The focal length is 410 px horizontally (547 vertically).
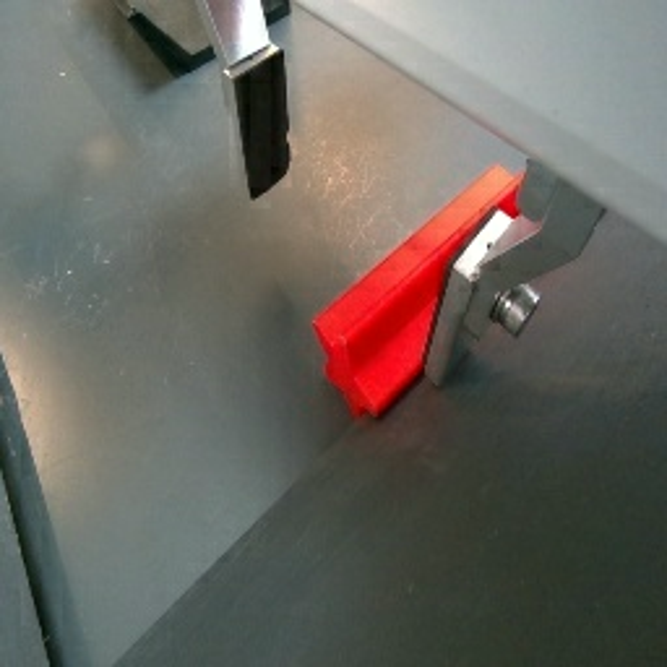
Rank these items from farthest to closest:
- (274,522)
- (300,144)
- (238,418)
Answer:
(300,144) → (238,418) → (274,522)

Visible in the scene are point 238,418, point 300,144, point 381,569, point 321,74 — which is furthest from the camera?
point 321,74

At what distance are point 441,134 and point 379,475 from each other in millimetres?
162

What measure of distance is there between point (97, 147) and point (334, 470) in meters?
0.197

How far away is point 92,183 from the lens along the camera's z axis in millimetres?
214

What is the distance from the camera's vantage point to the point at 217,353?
0.167m

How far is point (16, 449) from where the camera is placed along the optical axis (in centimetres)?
15.3

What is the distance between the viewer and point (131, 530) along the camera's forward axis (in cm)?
13.9

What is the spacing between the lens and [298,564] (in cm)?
10.3

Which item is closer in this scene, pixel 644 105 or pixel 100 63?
pixel 644 105

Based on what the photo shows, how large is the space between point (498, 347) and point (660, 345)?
0.047m

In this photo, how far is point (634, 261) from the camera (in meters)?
0.117

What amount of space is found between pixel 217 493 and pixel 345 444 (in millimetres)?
47

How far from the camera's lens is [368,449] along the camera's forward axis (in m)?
0.128

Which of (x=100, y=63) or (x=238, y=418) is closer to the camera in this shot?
(x=238, y=418)

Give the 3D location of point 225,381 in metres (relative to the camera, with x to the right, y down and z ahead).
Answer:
(-0.040, 0.014, 0.162)

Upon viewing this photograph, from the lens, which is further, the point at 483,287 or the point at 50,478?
the point at 50,478

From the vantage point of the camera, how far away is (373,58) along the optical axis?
0.827 ft

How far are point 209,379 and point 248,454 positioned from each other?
0.098ft

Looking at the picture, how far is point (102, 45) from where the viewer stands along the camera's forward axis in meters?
0.271

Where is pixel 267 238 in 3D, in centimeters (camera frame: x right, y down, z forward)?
(-2.8, -3.4, 19.3)

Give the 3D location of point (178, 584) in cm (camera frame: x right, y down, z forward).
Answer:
(-4.8, 6.1, 13.1)

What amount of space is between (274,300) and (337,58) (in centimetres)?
14.4
